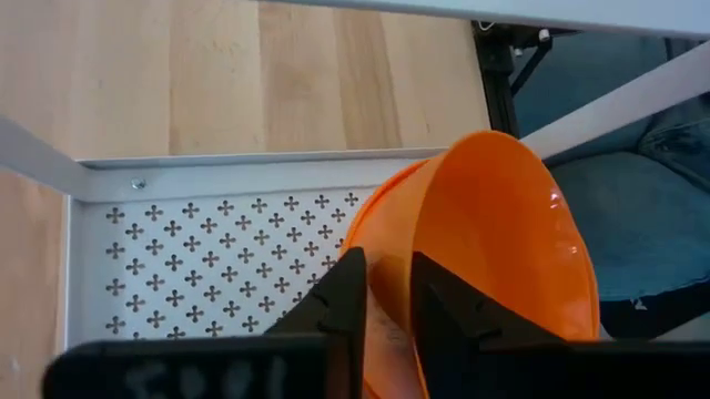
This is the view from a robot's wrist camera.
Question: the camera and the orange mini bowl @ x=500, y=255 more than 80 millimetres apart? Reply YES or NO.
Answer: YES

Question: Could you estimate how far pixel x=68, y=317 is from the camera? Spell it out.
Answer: One hundred fifty millimetres

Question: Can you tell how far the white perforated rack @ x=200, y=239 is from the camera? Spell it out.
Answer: One hundred sixty-nine millimetres

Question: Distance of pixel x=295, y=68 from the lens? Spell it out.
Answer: Two hundred one millimetres

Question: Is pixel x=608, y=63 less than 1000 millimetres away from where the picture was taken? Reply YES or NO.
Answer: YES

